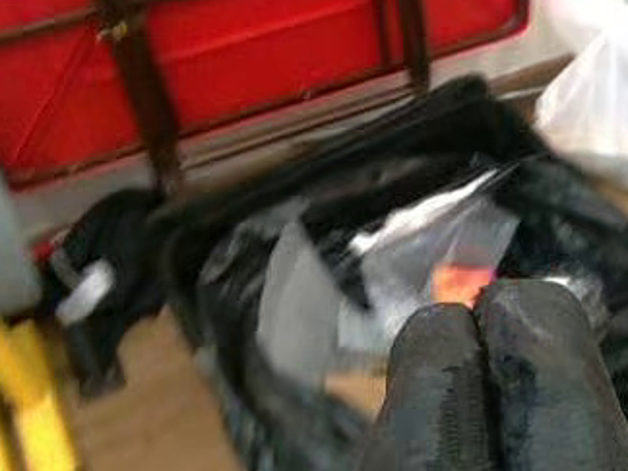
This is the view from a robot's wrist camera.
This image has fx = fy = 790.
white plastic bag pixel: (621, 103)
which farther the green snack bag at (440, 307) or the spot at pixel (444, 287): not in frame
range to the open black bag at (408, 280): 889 mm
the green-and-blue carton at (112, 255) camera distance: not in view
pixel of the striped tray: no striped tray in this image
